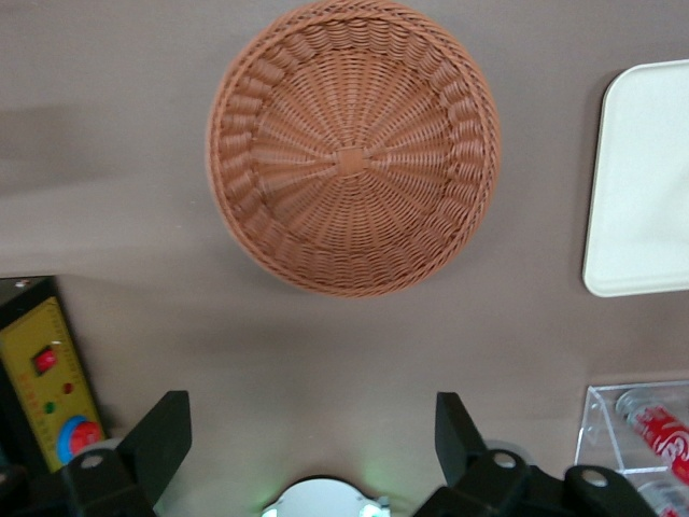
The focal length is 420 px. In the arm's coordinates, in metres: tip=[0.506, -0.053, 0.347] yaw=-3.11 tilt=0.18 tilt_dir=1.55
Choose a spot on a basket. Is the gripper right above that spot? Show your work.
Basket: pixel (355, 139)
Going straight down, the gripper lands at: (337, 209)
Error right in the image ≈ 0.021 m
Error up in the image ≈ 0.077 m
Image right, in the arm's axes = (cos(yaw), sin(yaw)) = (cos(-3.11), sin(-3.11)) = (-1.000, -0.032)
Image up, in the arm's axes = (-sin(yaw), cos(yaw)) = (0.032, -1.000)
Move = error right × image right + error up × image up = 0.021 × (-1.000, -0.032) + 0.077 × (0.032, -1.000) = (-0.019, -0.078) m
Target = tip + move = (0.506, -0.053) + (-0.019, -0.078) = (0.487, -0.131) m
Length of the move = √((-0.019)² + (-0.078)²) = 0.080 m
Lined up (within 0.02 m)? 0.080 ≥ 0.02, so no
